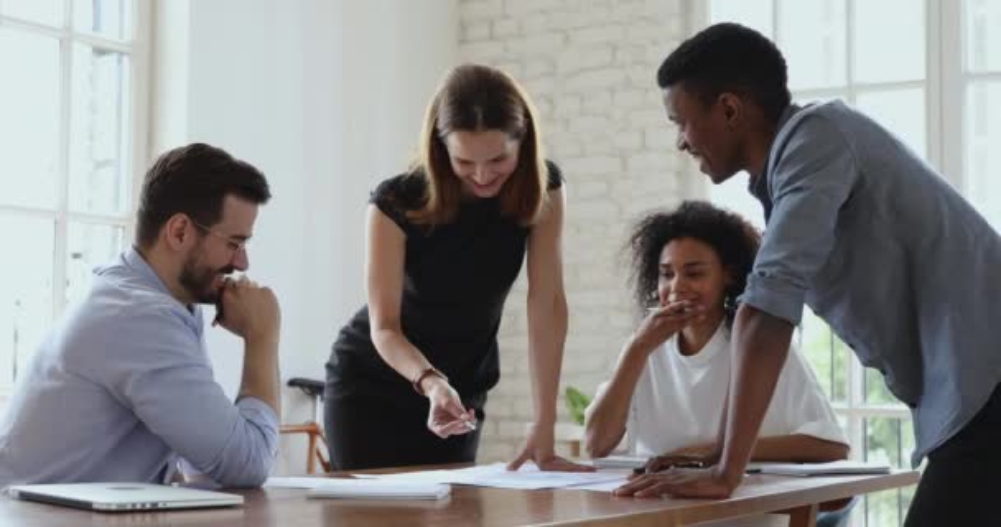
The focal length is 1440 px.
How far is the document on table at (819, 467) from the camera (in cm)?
256.5
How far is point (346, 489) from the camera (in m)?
2.012
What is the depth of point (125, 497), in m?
1.809
